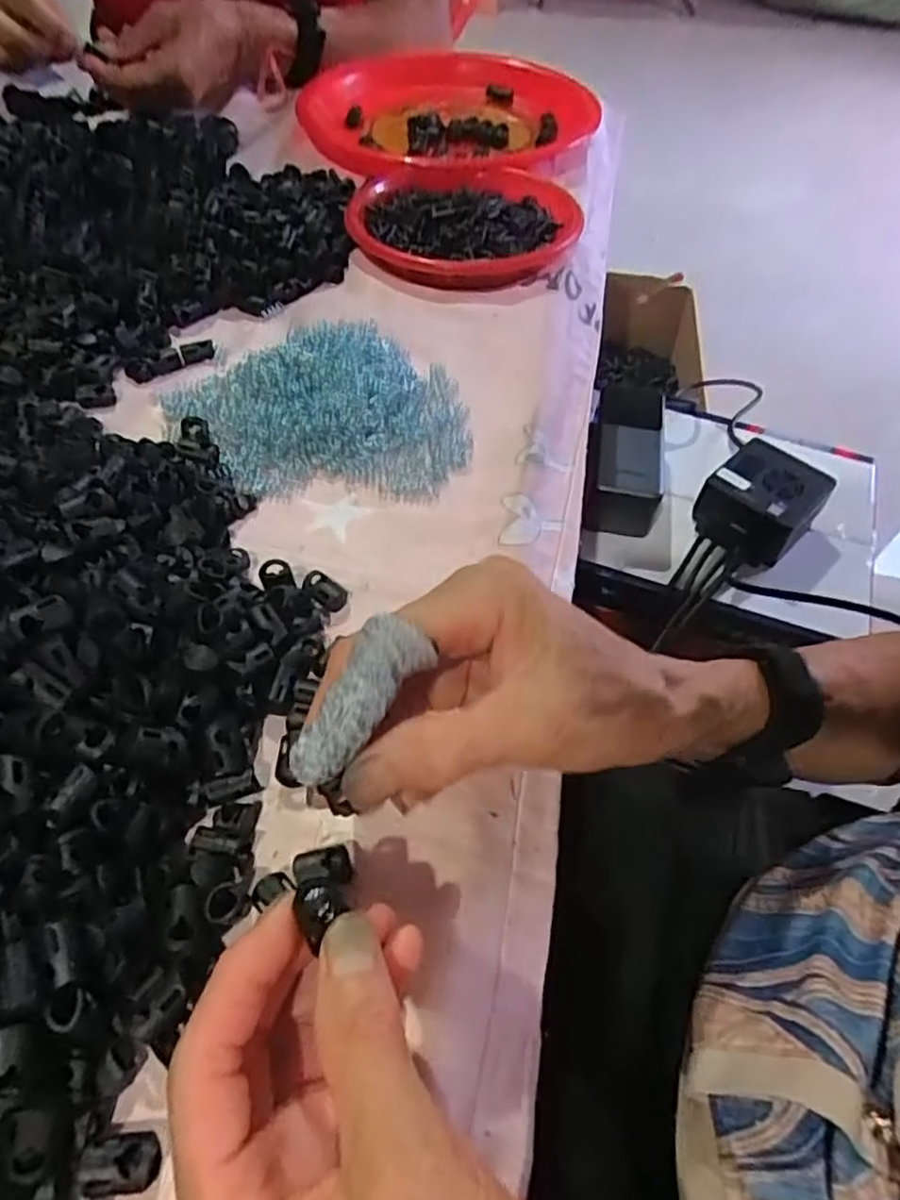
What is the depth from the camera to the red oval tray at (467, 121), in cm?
64.9
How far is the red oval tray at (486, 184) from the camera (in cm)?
51.6
